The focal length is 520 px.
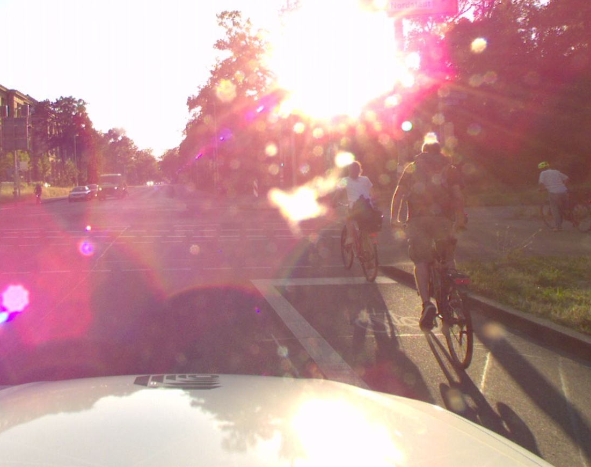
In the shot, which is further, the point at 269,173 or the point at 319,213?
the point at 269,173

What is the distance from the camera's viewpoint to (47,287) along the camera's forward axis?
701cm

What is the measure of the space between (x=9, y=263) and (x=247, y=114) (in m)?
41.0

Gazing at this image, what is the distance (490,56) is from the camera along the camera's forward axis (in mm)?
41717

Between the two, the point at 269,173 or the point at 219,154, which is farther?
the point at 219,154

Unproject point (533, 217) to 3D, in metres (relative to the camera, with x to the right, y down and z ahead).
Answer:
(6.77, -0.57, 17.87)

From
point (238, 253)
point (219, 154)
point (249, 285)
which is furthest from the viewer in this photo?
point (219, 154)

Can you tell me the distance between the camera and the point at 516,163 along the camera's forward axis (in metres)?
43.8

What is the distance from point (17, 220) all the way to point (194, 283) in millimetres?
15559

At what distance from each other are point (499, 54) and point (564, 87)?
6054 mm

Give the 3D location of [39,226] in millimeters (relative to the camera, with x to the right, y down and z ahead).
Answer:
(-9172, -161, 17255)

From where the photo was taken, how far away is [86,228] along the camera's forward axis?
1613 cm

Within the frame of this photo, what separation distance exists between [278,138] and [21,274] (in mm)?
36055

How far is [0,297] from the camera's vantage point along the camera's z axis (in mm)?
6375

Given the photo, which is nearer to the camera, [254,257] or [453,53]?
[254,257]

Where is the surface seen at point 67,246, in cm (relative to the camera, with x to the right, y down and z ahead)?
(-544, 36, 1165)

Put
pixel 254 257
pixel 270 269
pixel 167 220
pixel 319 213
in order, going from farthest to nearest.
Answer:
pixel 319 213
pixel 167 220
pixel 254 257
pixel 270 269

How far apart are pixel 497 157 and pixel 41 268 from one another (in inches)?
1581

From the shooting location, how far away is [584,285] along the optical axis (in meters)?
7.45

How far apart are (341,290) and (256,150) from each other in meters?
39.7

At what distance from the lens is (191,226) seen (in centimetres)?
1653

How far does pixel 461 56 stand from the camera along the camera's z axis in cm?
3852

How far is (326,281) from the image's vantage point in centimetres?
806
